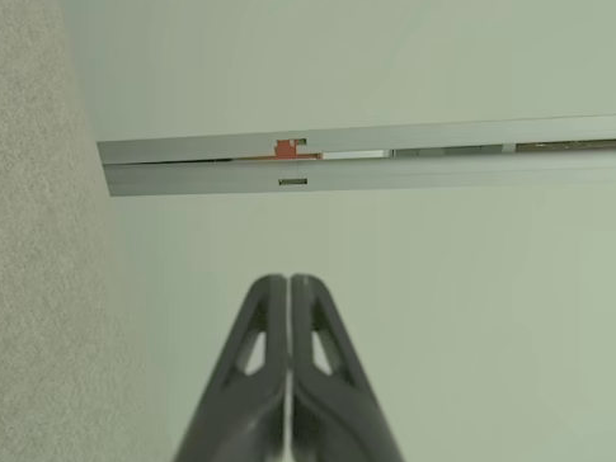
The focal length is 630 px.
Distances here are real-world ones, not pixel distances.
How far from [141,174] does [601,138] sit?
1.791ft

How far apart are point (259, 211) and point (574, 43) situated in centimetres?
39.8

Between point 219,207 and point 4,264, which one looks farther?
point 219,207

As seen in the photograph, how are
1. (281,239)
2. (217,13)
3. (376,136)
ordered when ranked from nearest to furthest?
(217,13)
(376,136)
(281,239)

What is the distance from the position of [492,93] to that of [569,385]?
48.0 centimetres

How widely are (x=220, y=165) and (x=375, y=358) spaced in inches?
14.38

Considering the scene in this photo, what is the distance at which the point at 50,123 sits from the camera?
0.335 metres

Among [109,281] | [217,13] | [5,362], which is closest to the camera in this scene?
[5,362]

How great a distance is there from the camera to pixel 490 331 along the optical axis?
2.890 feet

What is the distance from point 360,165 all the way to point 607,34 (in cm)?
29.4

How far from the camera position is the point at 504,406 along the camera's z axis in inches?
37.50

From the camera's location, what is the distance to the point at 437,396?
3.087ft

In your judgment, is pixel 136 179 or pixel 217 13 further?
pixel 136 179

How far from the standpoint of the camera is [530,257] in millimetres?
819

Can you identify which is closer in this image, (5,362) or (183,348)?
(5,362)

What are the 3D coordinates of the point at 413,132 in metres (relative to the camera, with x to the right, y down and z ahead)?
(0.122, -0.114, 0.731)

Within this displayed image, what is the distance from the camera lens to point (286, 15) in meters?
0.663

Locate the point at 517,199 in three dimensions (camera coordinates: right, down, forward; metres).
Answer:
(0.257, -0.038, 0.777)

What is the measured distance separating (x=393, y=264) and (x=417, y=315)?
3.64 inches

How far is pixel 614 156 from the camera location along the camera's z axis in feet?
2.467

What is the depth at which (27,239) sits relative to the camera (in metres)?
0.294

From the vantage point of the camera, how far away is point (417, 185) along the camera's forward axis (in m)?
0.766

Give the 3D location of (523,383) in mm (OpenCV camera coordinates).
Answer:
(323, 229, 931)
